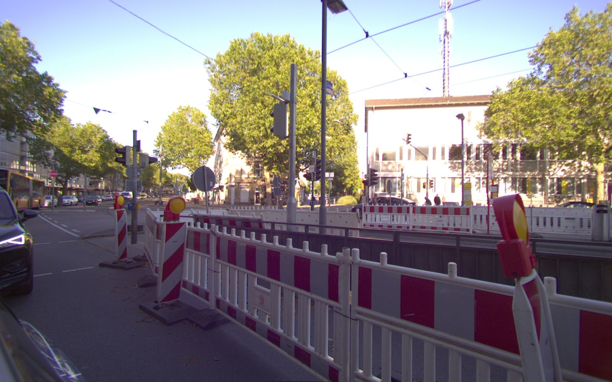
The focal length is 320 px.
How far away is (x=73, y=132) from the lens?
63.9m

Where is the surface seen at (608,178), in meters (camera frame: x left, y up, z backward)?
(-26.69, 1.00, -27.63)

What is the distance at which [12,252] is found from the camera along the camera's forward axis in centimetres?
418

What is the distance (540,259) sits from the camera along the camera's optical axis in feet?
25.3

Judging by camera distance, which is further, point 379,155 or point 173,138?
point 173,138

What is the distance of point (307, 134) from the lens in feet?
122

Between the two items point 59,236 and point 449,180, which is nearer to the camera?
point 59,236

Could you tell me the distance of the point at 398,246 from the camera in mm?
9649

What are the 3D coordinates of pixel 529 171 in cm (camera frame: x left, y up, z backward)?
(-2526, 200, -3522)

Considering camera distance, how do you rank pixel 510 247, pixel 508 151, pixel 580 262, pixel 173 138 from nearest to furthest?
pixel 580 262 < pixel 510 247 < pixel 508 151 < pixel 173 138

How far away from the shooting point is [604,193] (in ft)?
90.7

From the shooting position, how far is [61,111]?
38.0 metres

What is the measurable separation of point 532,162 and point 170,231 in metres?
41.3

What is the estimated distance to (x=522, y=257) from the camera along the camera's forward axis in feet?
26.1

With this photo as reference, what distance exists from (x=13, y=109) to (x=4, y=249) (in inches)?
1614

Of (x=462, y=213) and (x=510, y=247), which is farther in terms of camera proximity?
(x=462, y=213)

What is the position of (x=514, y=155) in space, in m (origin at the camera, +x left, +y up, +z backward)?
(-23.86, 3.80, -35.62)

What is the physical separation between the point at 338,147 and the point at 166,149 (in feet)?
102

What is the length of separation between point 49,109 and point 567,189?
57.2 metres

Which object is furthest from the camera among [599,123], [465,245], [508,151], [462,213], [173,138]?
[173,138]

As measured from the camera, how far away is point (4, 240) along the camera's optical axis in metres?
4.21

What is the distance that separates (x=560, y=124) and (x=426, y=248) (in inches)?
889

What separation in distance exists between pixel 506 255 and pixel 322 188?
6244 millimetres
